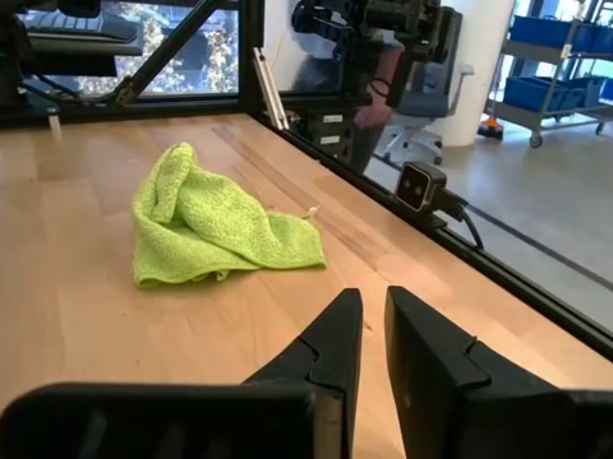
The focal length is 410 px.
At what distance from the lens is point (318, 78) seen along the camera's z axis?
2.949ft

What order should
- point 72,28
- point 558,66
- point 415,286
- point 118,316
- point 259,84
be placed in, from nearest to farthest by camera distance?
point 118,316 < point 415,286 < point 259,84 < point 72,28 < point 558,66

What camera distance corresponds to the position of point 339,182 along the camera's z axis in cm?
53.9

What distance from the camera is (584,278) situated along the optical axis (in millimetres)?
1888

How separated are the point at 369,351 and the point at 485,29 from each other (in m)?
3.760

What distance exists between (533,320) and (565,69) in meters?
4.257

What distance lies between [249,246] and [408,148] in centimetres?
346.0

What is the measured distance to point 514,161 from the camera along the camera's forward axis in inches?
127.76

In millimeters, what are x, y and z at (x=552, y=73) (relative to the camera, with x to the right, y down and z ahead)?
(2188, -1393, 3517)

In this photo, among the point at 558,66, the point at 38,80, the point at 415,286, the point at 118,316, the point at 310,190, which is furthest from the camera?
the point at 558,66

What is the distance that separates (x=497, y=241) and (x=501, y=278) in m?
1.979

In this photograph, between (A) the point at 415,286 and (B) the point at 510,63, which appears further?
(B) the point at 510,63

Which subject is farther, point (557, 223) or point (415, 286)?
point (557, 223)

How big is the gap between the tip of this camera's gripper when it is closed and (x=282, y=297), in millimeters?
225

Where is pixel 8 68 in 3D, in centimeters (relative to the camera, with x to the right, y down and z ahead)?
(-40.1, -21.8, 58.5)

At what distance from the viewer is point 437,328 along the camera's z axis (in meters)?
0.076

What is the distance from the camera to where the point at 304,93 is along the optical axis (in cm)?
88.2

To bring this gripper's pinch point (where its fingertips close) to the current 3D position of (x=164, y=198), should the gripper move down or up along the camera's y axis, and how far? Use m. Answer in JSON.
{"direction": "up", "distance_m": 0.047}

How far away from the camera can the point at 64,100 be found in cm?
66.2

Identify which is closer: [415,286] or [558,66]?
[415,286]

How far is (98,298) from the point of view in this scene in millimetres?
312

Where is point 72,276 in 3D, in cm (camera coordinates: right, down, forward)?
(-18.2, 3.6, 33.3)

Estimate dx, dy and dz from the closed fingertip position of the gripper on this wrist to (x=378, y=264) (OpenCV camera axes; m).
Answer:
(0.049, 0.012, 0.270)

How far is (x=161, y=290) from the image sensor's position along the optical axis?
324mm

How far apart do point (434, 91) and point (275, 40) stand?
11.200ft

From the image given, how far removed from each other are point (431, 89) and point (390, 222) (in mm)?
3850

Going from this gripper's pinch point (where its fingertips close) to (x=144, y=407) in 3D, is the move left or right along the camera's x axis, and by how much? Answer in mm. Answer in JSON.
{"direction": "left", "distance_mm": 31}
